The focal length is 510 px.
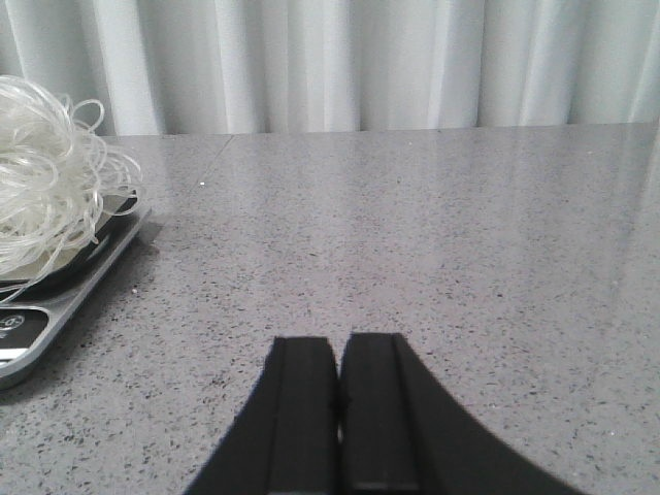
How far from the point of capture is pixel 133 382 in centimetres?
24.5

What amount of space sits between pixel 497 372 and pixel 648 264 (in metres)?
0.16

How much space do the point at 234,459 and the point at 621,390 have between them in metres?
0.22

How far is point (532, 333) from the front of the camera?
10.65 inches

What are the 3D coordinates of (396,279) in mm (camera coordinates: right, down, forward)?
(45, 28, 325)

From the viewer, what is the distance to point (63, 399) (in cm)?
23.6

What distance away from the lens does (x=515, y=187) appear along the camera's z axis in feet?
1.54

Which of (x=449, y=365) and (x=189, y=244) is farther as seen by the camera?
(x=189, y=244)

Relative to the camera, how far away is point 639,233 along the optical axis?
375 millimetres

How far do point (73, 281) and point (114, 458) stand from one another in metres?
0.12

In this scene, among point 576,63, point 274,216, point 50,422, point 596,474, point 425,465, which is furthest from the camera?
point 576,63

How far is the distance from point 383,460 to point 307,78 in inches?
25.80

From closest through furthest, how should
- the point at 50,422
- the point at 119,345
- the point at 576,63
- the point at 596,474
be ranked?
the point at 596,474
the point at 50,422
the point at 119,345
the point at 576,63

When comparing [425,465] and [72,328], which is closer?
[425,465]

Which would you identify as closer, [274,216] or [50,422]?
[50,422]

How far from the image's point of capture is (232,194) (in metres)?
0.48

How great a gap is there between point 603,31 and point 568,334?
54.5 centimetres

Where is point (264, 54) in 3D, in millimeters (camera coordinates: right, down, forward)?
(-81, -237, 665)

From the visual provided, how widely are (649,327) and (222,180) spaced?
0.38 metres

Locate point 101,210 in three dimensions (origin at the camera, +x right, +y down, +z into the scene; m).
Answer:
(-0.150, -0.016, 0.341)

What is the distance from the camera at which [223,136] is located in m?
0.68

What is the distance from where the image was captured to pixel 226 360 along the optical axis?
0.26 meters

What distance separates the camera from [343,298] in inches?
12.07
